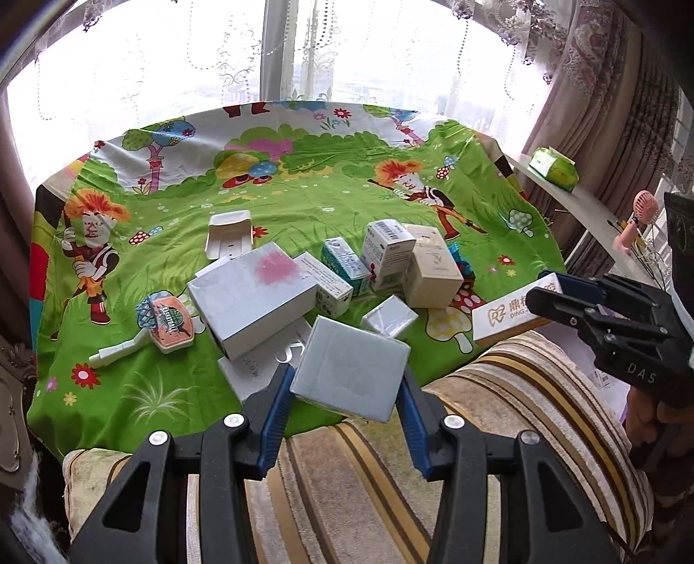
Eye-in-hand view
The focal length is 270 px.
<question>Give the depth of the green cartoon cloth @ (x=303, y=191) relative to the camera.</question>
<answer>0.446m</answer>
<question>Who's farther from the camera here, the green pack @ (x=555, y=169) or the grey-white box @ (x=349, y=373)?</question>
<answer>the green pack</answer>
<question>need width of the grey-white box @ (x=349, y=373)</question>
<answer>0.039m</answer>
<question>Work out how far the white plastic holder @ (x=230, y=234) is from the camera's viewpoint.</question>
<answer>0.333m</answer>
